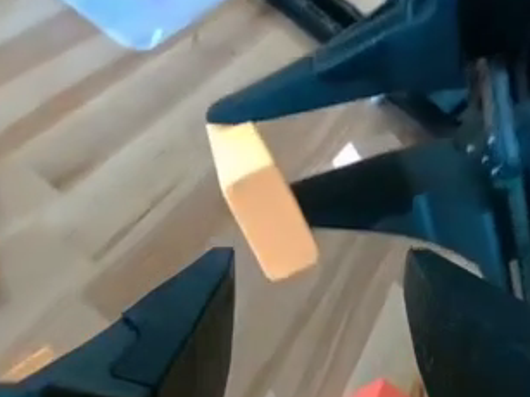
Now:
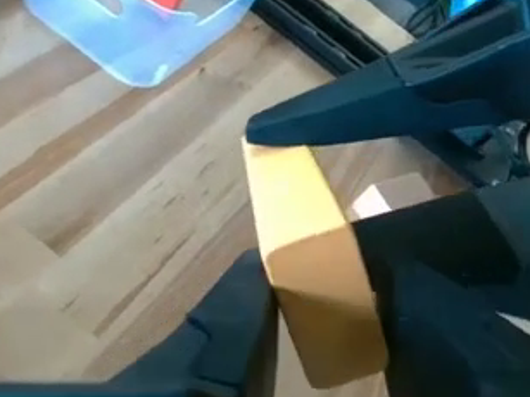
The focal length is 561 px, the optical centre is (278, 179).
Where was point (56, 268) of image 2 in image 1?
[60, 202]
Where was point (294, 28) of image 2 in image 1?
[286, 0]
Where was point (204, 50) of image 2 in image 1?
[197, 18]
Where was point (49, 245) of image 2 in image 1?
[53, 184]
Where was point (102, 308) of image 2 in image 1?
[99, 239]
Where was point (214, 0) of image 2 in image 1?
out of view
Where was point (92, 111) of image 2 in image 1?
[93, 69]
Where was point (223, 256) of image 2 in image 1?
[209, 201]
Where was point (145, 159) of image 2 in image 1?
[141, 114]
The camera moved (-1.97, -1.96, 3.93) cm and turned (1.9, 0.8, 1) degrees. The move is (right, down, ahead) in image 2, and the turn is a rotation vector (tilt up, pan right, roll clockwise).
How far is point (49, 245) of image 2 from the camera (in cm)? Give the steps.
Match in image 1: (53, 184)
Lens distortion: small
With the camera's turn undone = (53, 184) rotated by (-1.9, -0.8, -1) degrees = (44, 207)
Parallax in y = 207 − 245 = -38 px
Pixels from centre = 207 − 179 = 28 px
Depth = (focal length × move down − pixels from centre × move ahead) / parallax = (561 × (-1.96) − 28 × 3.93) / (-38) = (-1099.56 − 110.04) / (-38) = -1209.6 / (-38) = 31.8 cm
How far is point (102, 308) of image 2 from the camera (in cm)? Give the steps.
Match in image 1: (99, 239)
Lens distortion: small
With the camera's turn undone = (99, 239) rotated by (-1.9, -0.8, -1) degrees = (91, 261)
Parallax in y = 261 − 308 = -47 px
Pixels from centre = 261 − 179 = 82 px
Depth = (focal length × move down − pixels from centre × move ahead) / parallax = (561 × (-1.96) − 82 × 3.93) / (-47) = (-1099.56 − 322.26) / (-47) = -1421.82 / (-47) = 30.3 cm
